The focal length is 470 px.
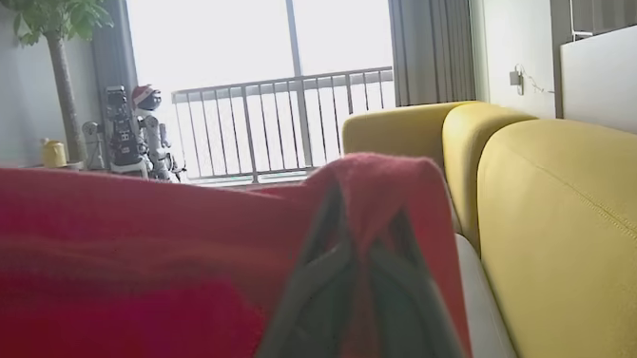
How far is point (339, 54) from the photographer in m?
3.441

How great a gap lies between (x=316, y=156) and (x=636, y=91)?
2.754 metres

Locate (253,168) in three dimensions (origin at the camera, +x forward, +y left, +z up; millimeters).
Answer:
(3719, 493, 86)

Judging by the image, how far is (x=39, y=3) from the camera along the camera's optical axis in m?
2.848

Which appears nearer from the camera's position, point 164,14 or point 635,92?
point 635,92

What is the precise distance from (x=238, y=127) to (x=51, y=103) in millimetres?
1288

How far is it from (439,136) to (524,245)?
5.225 ft

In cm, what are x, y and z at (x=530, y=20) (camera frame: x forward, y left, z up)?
(161.2, -77.2, 57.3)

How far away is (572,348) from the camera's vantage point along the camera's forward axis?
1.881 feet

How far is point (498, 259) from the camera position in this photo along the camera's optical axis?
3.641 ft

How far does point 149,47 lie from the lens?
3682mm

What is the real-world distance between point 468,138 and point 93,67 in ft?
10.238

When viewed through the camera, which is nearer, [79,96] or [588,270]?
[588,270]

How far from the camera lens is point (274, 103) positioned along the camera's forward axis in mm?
3601

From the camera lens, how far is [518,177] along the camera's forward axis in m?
0.908

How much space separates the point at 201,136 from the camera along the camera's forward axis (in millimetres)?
3763

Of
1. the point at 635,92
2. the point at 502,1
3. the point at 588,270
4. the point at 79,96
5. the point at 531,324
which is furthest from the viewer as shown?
the point at 79,96

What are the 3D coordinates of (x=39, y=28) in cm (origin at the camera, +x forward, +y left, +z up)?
(293.7, 173.2, 93.9)

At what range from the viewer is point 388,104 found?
135.35 inches

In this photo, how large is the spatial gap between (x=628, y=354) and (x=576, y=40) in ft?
4.070

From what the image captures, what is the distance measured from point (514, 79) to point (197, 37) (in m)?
2.521

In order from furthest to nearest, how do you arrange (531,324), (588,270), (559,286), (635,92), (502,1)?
(502,1)
(635,92)
(531,324)
(559,286)
(588,270)

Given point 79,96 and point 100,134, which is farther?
point 79,96
